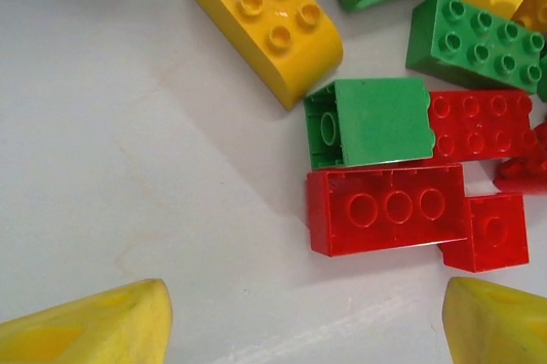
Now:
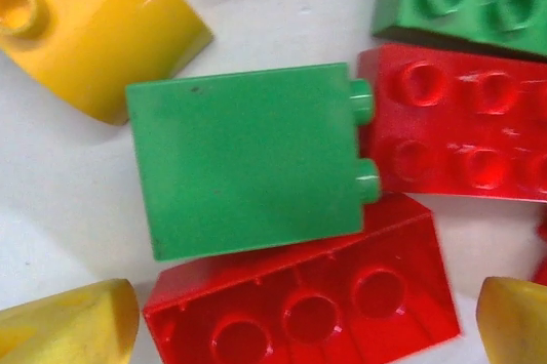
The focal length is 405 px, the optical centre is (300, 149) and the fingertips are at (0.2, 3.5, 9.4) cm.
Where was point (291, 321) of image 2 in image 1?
[389, 205]
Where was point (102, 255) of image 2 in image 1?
[263, 182]
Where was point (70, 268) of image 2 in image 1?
[243, 187]
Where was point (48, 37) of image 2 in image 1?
[288, 53]
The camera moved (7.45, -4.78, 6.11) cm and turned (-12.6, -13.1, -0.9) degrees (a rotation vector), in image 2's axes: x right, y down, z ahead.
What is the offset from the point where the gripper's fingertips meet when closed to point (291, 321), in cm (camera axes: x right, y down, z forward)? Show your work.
Match in image 1: (389, 205)
Lens distortion: small
With the camera's turn undone = (389, 205) rotated by (12.6, 13.1, 0.9) degrees = (492, 118)
Parallax in y = 118 - 321 = -203 px
Pixels from centre = 118 - 149 = -31 px
Depth = (focal length · move down - pixels from centre · move ahead) / parallax = (405 · (-4.78) - (-31) · 6.11) / (-203) = (-1935.9 - (-189.41)) / (-203) = -1746.49 / (-203) = 8.6 cm
Right of the camera = (x - centre x) · depth / focal length = (291 - 300) · 8.6 / 405 = -0.2 cm
Down from the camera = (y - centre y) · depth / focal length = (321 - 149) · 8.6 / 405 = 3.7 cm
From the fingertips = (right, down, depth) - fingertips = (-0.2, 3.7, 8.6) - (0.2, 3.5, 9.4) = (-0.4, 0.2, -0.8) cm
Between the fingers? yes
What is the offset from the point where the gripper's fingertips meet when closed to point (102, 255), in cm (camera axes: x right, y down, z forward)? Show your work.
Match in image 1: (263, 182)
Lens distortion: small
With the camera's turn undone = (263, 182) rotated by (12.6, 13.1, 0.9) degrees = (357, 92)
Parallax in x = 357 - 102 = 255 px
Pixels from centre = 357 - 300 = 57 px
Depth = (focal length · move right - pixels from centre · move ahead) / parallax = (405 · 7.45 - 57 · 6.11) / 255 = (3017.25 - 348.27) / 255 = 2668.98 / 255 = 10.5 cm
Right of the camera = (x - centre x) · depth / focal length = (102 - 300) · 10.5 / 405 = -5.1 cm
Down from the camera = (y - centre y) · depth / focal length = (255 - 149) · 10.5 / 405 = 2.7 cm
From the fingertips = (right, down, depth) - fingertips = (-5.1, 2.7, 10.5) - (0.2, 3.5, 9.4) = (-5.3, -0.8, 1.1) cm
Between the fingers? no
